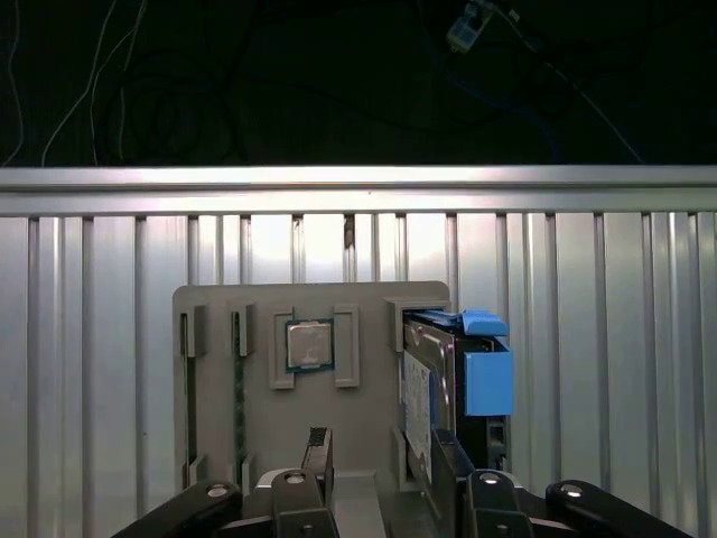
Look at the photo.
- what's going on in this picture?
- a black gripper is reaching over a grey plastic holder with computer parts in it, set on a ribbed metal surface.
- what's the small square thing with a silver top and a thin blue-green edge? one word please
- cpu
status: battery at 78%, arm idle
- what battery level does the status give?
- 78%
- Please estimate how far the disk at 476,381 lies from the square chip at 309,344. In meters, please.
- 0.163m
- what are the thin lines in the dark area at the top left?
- they look like loose cables or wires.
